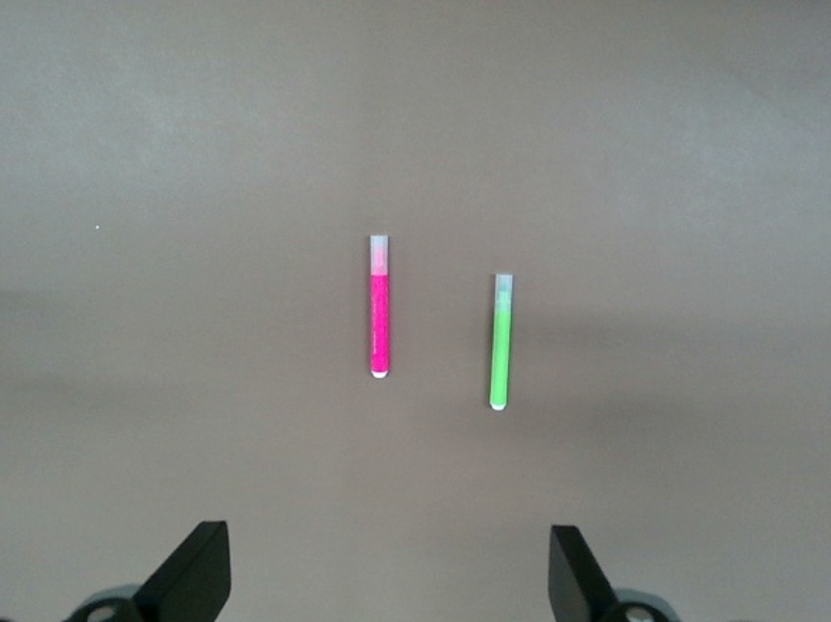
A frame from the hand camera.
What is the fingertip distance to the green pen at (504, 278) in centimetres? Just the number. 37.4
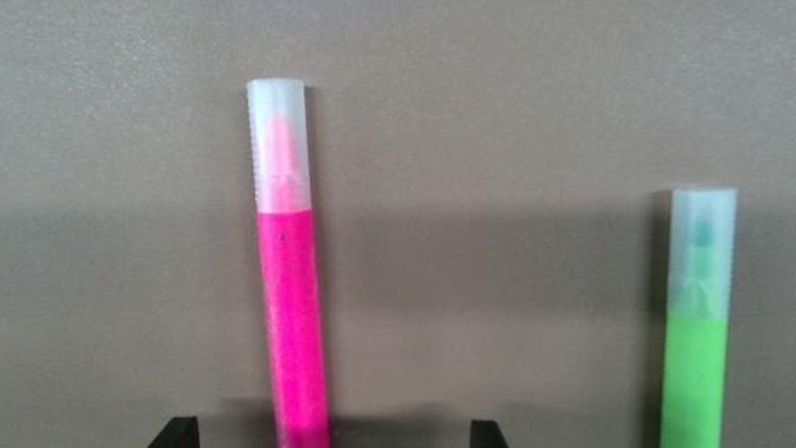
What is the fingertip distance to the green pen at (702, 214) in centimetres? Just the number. 12.2
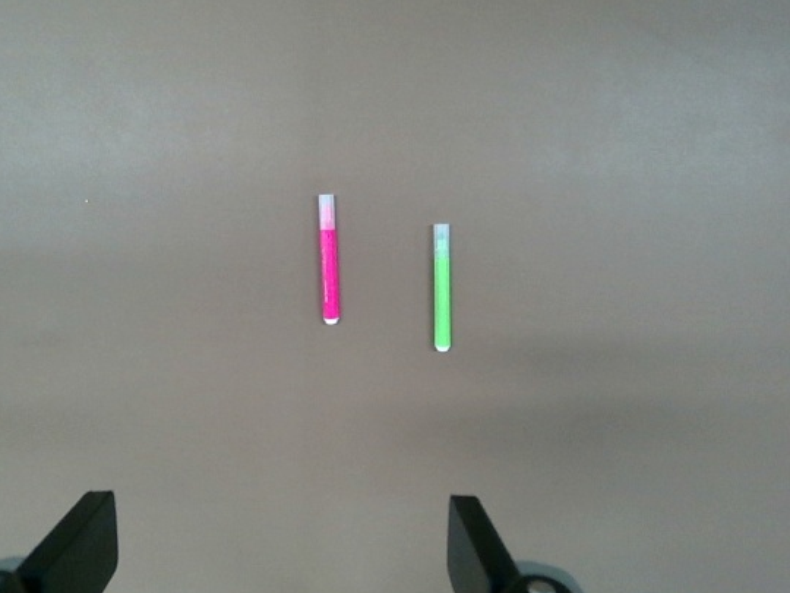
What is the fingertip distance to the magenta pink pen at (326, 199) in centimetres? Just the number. 44.2
